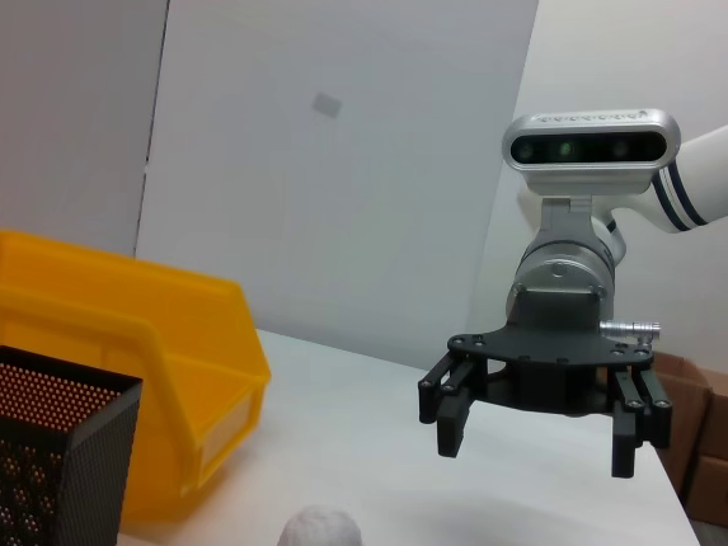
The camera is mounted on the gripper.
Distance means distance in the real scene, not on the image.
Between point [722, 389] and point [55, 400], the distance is 195.4 centimetres.
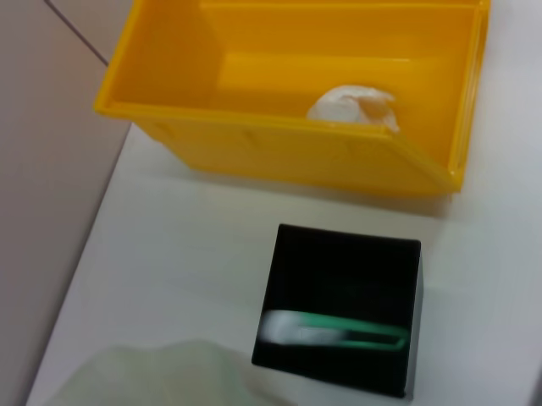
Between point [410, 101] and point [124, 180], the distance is 24.2 centimetres.
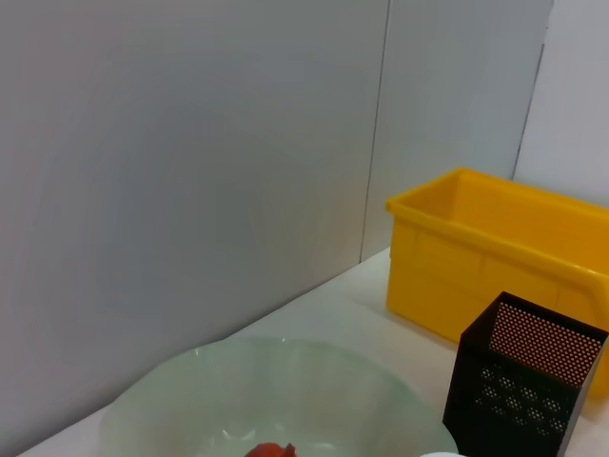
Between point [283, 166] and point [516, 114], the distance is 49.6 centimetres.
